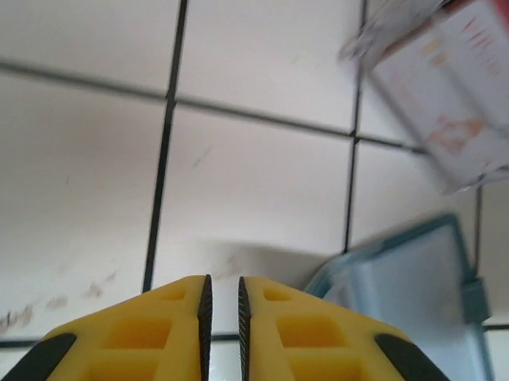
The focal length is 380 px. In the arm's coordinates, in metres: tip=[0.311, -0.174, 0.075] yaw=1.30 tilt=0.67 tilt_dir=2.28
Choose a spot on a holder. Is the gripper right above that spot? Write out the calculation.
Holder: at (413, 283)
Going straight down, the gripper lands at: (158, 250)
Error right in the image ~ 0.139 m
Error up in the image ~ -0.026 m
Image right, in the arm's axes = (cos(yaw), sin(yaw)) = (cos(1.30), sin(1.30)) = (0.267, 0.964)
Image up, in the arm's axes = (-sin(yaw), cos(yaw)) = (-0.964, 0.267)
Move = error right * image right + error up * image up = 0.139 * (0.267, 0.964) + (-0.026) * (-0.964, 0.267) = (0.062, 0.127) m
Target = tip + move = (0.311, -0.174) + (0.062, 0.127) = (0.373, -0.047) m
Length of the move = sqrt(0.062**2 + 0.127**2) = 0.141 m
Lined up (within 0.02 m)? 0.141 >= 0.02, so no
